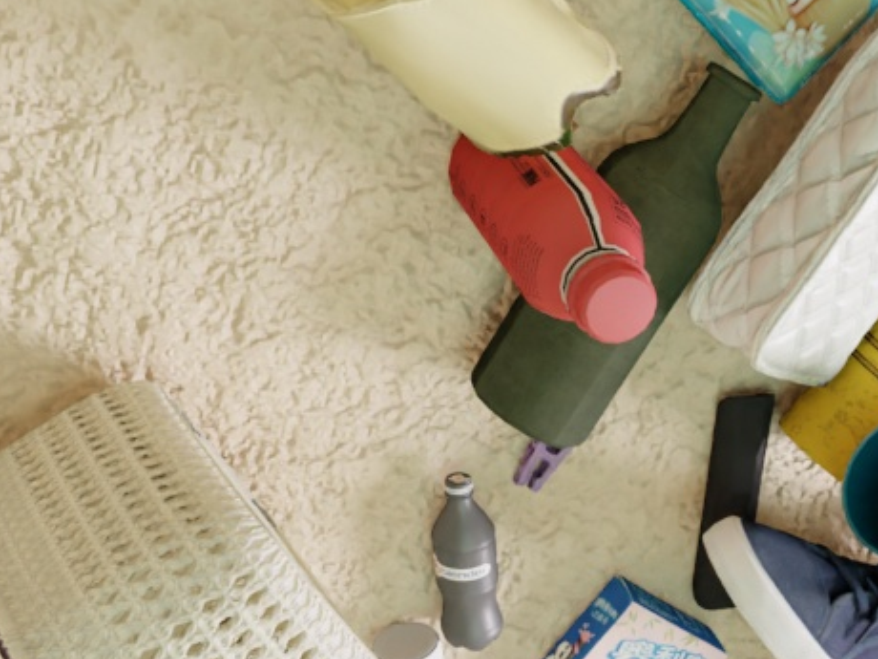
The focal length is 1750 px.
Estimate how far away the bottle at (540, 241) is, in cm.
81.7
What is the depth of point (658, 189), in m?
0.86
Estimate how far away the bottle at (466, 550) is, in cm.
98.3
